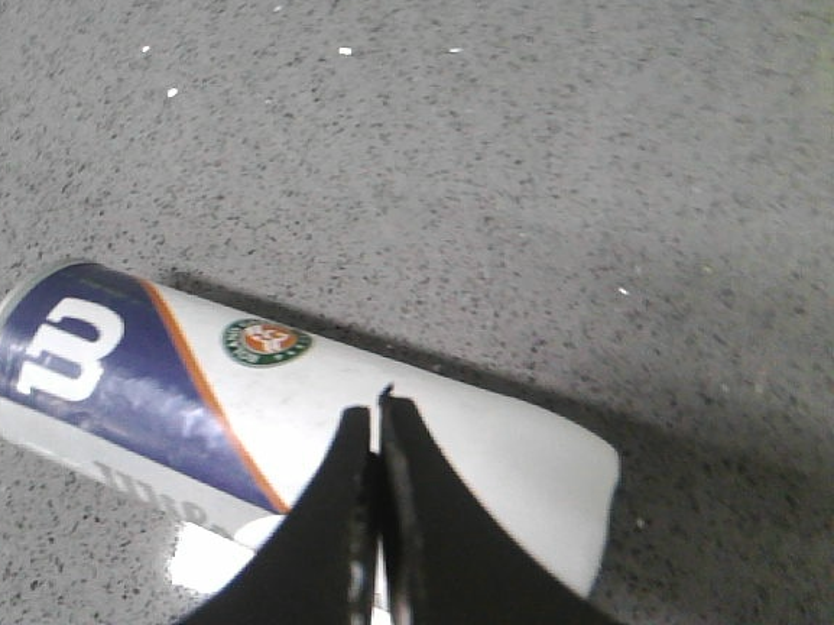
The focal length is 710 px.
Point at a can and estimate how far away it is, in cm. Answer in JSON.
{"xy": [200, 407], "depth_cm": 20.8}
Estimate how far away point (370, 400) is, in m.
0.203
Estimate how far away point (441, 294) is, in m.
0.278
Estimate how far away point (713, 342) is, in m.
0.249
